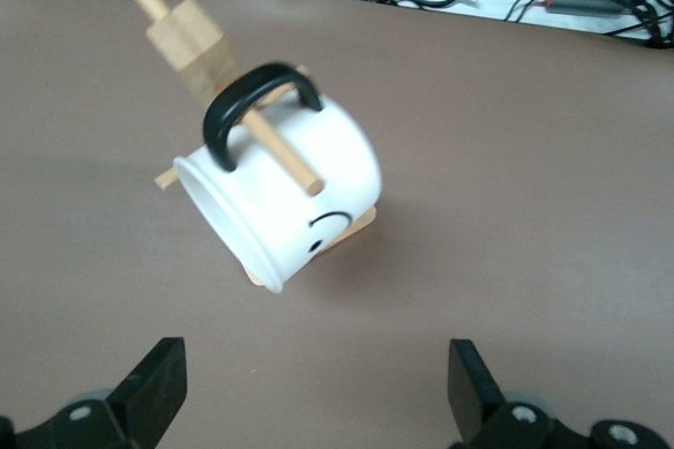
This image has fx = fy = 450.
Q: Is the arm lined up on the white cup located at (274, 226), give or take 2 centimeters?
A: no
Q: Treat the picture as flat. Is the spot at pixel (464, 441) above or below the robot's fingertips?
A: In the picture, the spot at pixel (464, 441) is below the robot's fingertips.
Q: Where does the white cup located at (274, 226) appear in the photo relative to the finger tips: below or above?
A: The white cup located at (274, 226) appears above the finger tips in the photo.
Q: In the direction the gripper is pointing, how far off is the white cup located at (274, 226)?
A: Roughly 2.3 inches ahead of the tips.
